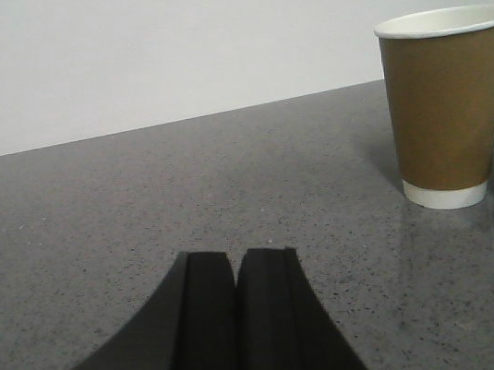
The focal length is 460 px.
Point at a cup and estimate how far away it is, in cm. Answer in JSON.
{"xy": [444, 55], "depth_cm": 28.4}
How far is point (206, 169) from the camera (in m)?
0.504
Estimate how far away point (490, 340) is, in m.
0.232
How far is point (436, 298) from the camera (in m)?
0.264
